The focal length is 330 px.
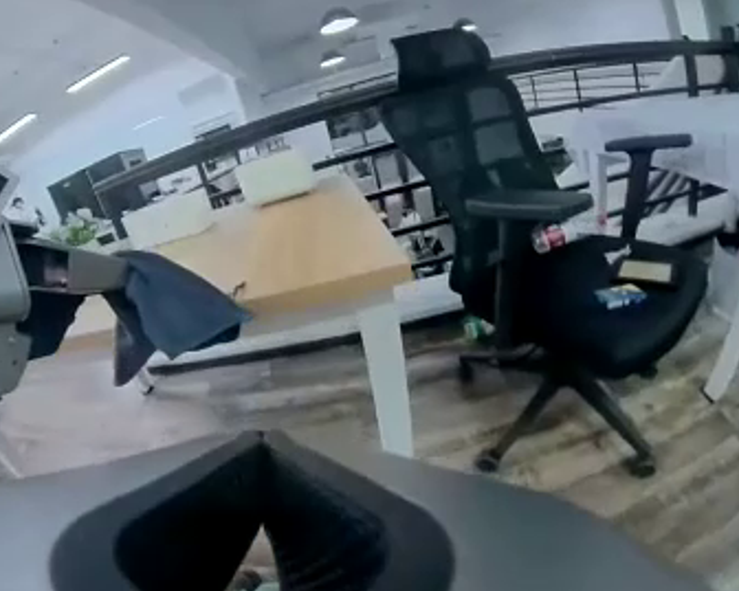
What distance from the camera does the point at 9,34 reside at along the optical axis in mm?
1494

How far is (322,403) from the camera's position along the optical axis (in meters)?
1.199

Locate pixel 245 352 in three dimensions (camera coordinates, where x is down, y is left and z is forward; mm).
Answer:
(270, 550, 1435)

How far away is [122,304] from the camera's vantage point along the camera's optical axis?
0.730 ft

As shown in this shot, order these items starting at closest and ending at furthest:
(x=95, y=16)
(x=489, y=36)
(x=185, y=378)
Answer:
(x=185, y=378) < (x=95, y=16) < (x=489, y=36)

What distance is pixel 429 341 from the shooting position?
139.5 centimetres

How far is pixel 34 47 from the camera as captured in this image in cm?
192.5

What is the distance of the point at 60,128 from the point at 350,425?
6094 millimetres

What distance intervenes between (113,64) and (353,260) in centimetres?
531.9

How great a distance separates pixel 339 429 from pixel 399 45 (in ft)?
3.907

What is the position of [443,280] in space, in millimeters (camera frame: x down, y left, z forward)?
(-69, -347, 1617)

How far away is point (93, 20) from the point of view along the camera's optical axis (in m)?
2.191

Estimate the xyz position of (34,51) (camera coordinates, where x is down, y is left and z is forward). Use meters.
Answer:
(-2.937, 3.770, 1.985)

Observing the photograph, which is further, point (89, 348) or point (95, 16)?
point (95, 16)

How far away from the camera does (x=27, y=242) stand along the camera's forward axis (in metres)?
0.126

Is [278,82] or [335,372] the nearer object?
[335,372]

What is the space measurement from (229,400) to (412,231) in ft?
3.340

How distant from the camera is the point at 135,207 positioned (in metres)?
1.172

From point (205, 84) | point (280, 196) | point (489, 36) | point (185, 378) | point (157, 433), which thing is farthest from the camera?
point (489, 36)

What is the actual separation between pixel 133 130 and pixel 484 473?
5724 millimetres

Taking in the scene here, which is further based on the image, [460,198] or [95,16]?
[95,16]

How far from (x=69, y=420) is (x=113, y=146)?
4790 millimetres

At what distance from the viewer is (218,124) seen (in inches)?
162.51
